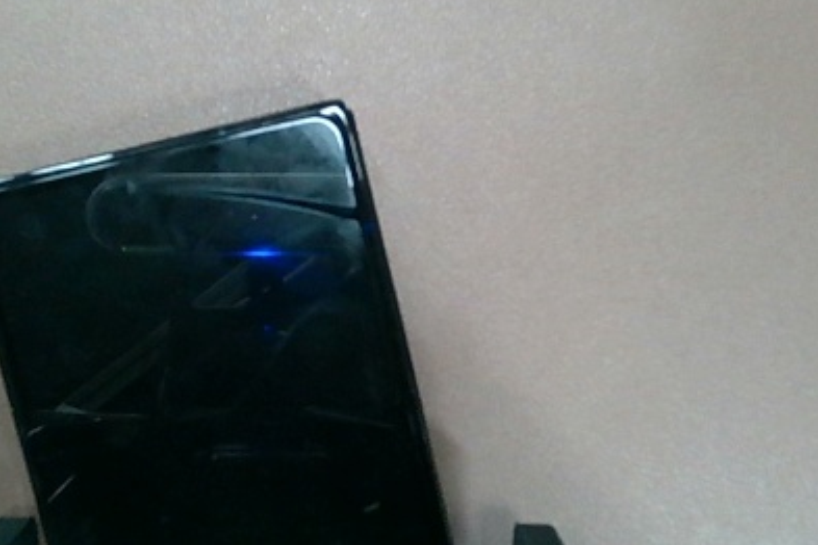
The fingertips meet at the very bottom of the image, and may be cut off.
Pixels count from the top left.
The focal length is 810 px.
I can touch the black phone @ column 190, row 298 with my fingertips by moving 0.015 m to the left, 0.054 m up and 0.016 m back.
